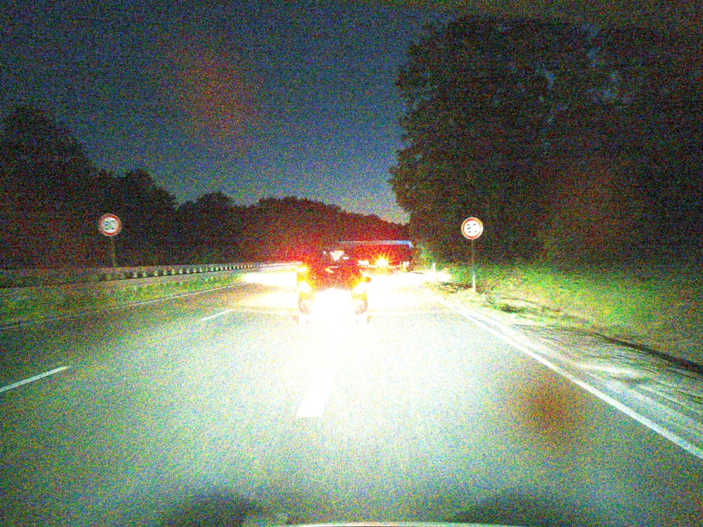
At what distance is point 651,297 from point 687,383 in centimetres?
1000

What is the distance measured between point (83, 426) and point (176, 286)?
25388 mm

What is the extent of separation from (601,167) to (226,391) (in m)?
32.4

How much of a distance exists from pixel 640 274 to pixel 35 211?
7438 cm

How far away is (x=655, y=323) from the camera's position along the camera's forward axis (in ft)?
54.7

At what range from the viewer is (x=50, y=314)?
61.2ft

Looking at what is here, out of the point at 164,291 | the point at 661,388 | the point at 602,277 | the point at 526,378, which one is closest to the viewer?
the point at 661,388

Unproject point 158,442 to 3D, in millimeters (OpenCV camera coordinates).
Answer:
(-1648, 1461, 6098)

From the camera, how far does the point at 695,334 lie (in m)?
14.6

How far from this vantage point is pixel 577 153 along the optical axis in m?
38.0

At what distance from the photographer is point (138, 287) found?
1043 inches

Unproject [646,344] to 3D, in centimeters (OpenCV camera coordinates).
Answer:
(605, 157, 1442)

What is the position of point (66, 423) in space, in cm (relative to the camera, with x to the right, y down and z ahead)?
(-269, 144, 677)

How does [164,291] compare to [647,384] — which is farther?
[164,291]

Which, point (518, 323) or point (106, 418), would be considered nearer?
point (106, 418)

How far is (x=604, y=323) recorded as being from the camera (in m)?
17.8

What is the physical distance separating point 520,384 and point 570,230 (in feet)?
60.0

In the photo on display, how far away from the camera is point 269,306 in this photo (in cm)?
2421

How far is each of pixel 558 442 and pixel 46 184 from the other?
83255 mm

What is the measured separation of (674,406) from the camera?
7358 mm

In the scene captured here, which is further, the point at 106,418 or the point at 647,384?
the point at 647,384

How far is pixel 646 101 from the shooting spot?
25.9m

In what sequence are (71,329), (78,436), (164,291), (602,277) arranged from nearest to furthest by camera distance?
1. (78,436)
2. (71,329)
3. (602,277)
4. (164,291)
